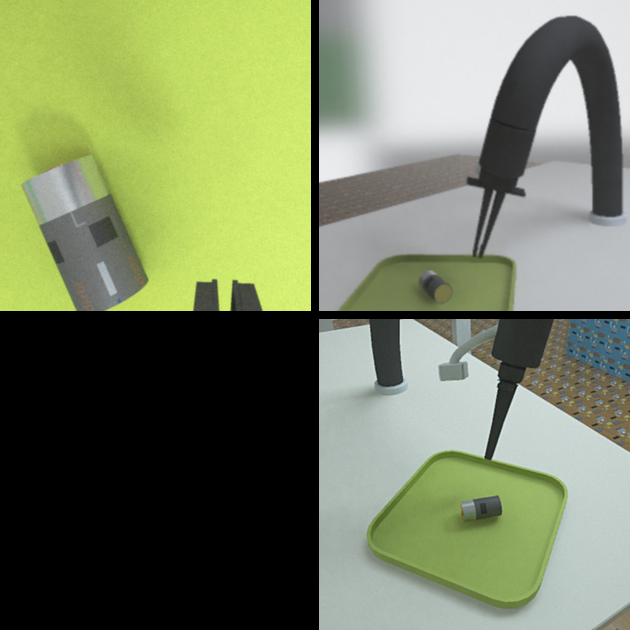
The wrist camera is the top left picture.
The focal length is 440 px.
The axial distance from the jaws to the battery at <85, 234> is 4.8cm.
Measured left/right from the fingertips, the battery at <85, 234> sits 5.3cm left.
